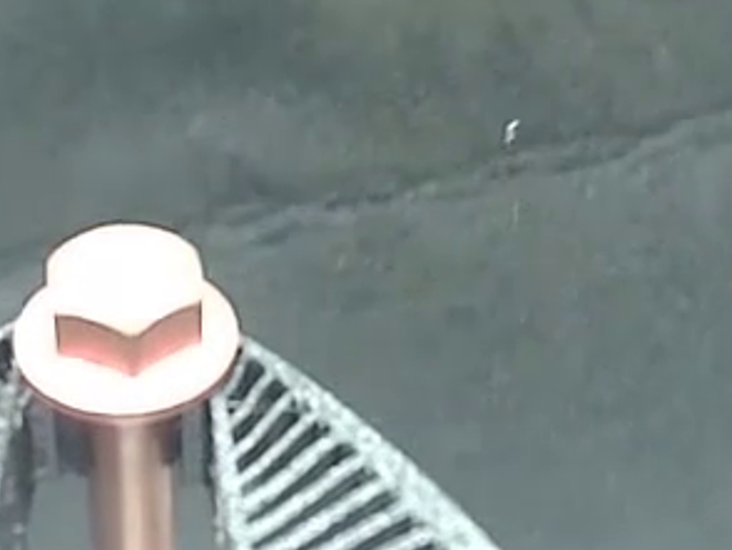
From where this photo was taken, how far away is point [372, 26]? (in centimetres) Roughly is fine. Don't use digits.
Thirty-two centimetres
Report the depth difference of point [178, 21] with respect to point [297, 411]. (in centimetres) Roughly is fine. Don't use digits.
Nineteen centimetres
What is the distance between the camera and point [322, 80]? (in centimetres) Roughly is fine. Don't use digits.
Thirty-one centimetres
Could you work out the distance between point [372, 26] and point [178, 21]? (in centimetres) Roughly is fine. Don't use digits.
Five centimetres
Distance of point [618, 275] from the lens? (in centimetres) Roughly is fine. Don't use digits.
Thirty-two centimetres
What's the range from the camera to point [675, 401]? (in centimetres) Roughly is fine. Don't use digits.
Thirty-two centimetres
